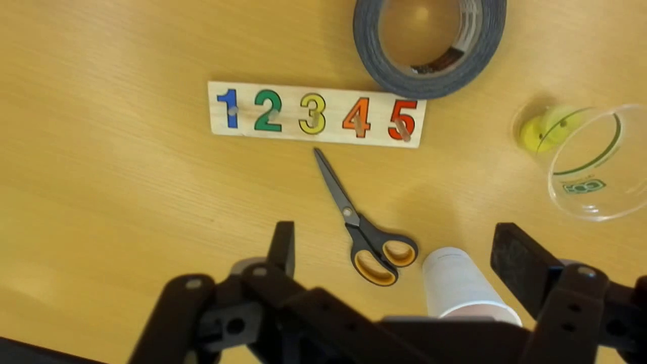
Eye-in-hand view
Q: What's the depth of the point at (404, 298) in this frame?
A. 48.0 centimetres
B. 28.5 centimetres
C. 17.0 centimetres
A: A. 48.0 centimetres
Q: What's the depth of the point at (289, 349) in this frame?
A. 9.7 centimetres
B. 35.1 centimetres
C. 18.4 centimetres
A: A. 9.7 centimetres
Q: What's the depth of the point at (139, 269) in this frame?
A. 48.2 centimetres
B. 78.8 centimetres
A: A. 48.2 centimetres
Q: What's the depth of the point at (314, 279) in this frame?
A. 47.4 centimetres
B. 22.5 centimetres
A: A. 47.4 centimetres
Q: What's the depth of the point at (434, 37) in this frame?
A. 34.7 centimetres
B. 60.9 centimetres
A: A. 34.7 centimetres
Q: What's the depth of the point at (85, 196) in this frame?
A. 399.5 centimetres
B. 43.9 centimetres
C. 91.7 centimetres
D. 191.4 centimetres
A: B. 43.9 centimetres
